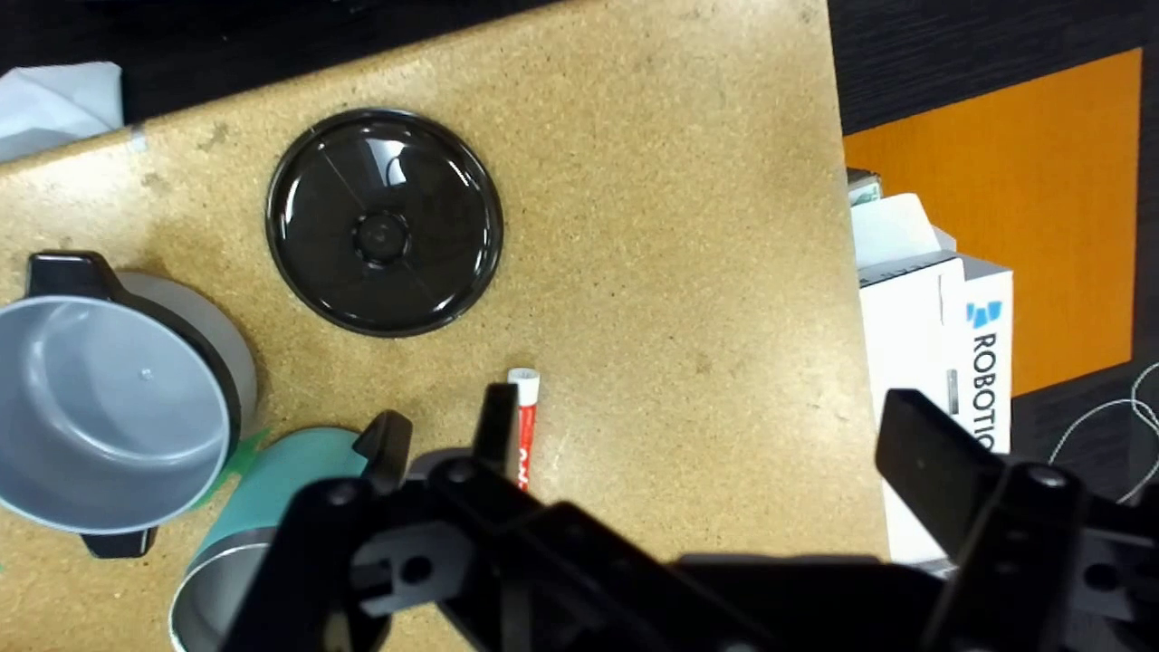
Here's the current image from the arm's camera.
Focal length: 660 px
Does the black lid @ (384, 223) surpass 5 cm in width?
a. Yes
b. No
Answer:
a
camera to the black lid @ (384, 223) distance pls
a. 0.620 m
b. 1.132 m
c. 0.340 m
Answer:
c
